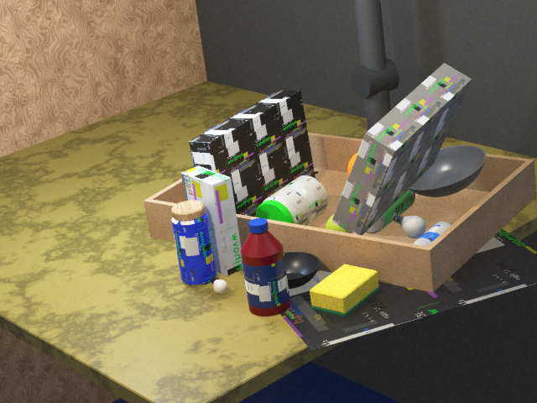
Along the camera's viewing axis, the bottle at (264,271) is 6 ft out.
